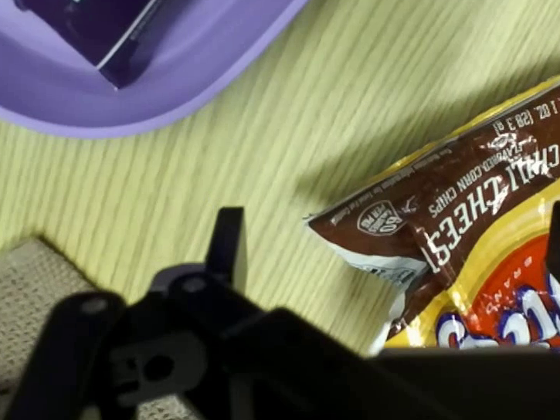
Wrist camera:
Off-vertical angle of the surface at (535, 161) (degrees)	68
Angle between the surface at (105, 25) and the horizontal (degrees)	19
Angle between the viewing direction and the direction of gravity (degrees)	28
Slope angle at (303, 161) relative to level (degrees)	0
